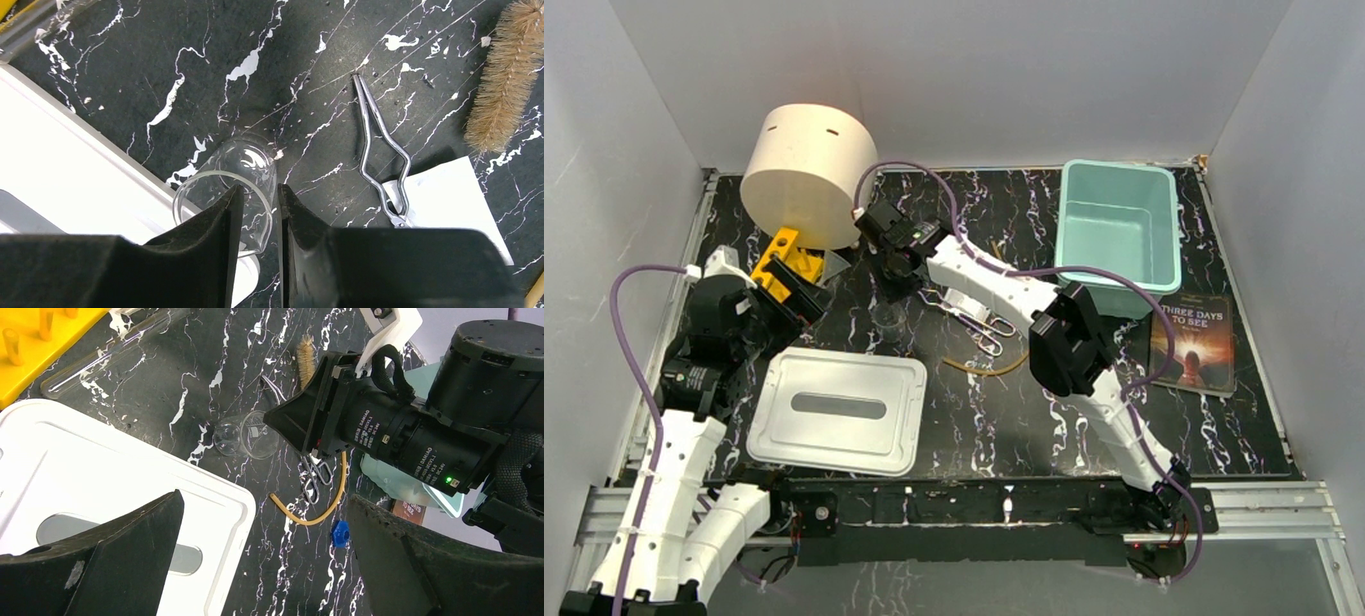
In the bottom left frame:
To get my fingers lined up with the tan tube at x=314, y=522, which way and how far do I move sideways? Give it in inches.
Right by 3.4 inches
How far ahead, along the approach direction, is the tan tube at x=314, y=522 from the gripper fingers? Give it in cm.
15.6 centimeters
